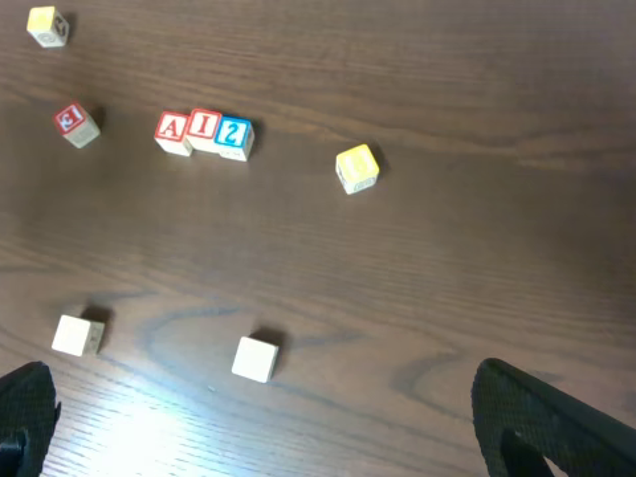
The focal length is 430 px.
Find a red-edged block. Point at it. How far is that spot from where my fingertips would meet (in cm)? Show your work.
Where the fingertips would meet: at (256, 394), depth ≈ 9.5 cm
Red-edged block: at (171, 131), depth ≈ 42.0 cm
Ahead = object depth - fingertip depth = 42.0 - 9.5 = 32.5 cm
Right of the fingertips ≈ -8.3 cm
Down from the fingertips ≈ -13.7 cm
Distance = sqrt(ahead^2 + right^2 + down^2) = sqrt(32.5^2 + (-8.3)^2 + (-13.7)^2) = 36.2 cm
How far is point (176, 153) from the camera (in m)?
0.444
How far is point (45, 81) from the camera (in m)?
0.497
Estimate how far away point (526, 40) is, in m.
0.418
